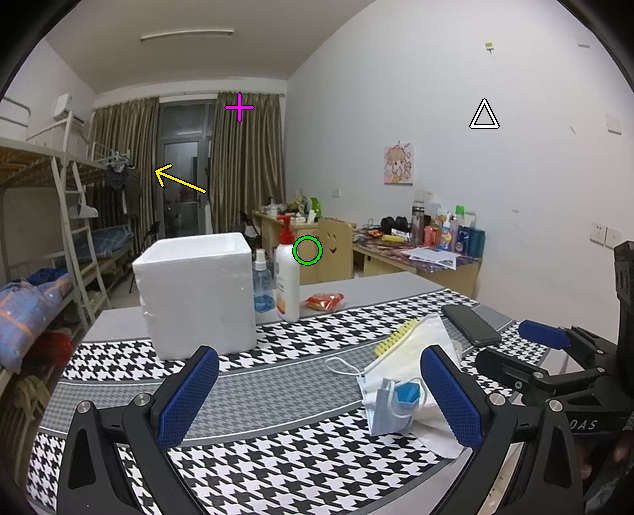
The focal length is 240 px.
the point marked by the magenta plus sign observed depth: 3.03 metres
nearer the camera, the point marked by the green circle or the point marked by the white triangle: the point marked by the white triangle
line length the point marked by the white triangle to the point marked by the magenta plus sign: 3.52 metres
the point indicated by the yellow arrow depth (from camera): 2.88 metres
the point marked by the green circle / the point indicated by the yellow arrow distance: 2.91 metres
